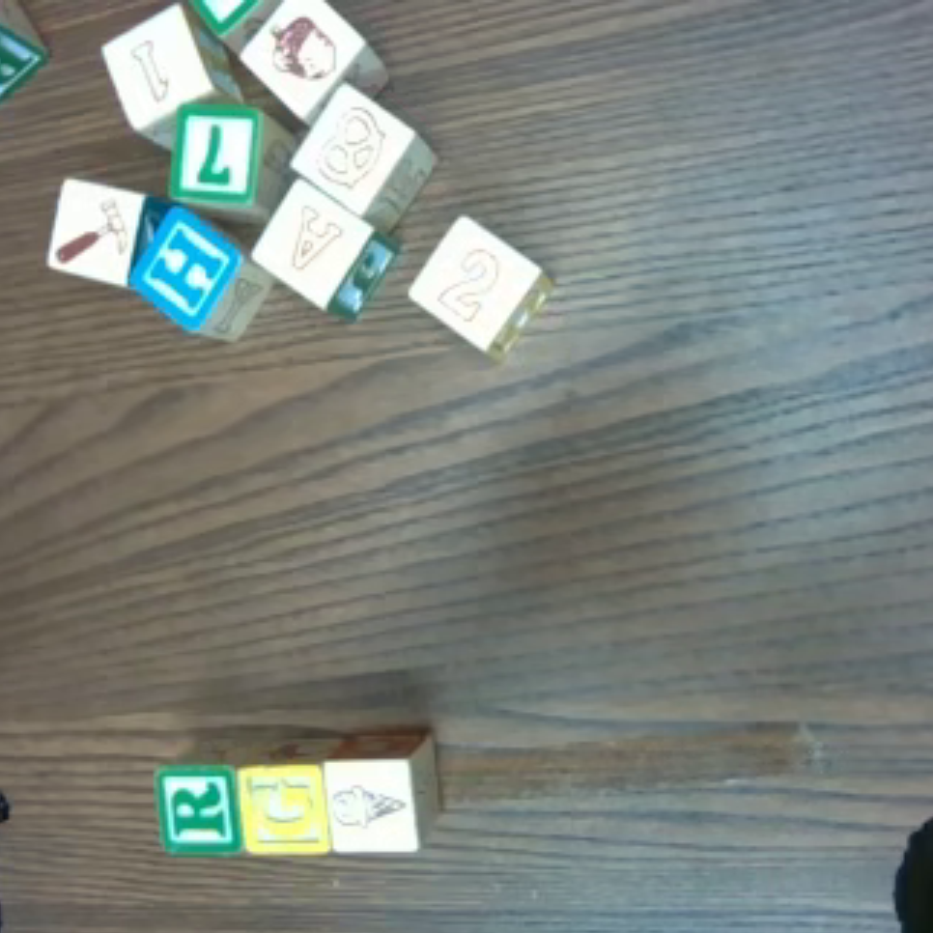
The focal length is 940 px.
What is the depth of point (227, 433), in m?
0.335
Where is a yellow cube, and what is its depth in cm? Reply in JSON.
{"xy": [285, 806], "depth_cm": 30.8}
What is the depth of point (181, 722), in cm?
34.7
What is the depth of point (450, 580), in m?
0.321
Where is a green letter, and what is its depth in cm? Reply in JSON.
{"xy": [195, 806], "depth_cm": 31.4}
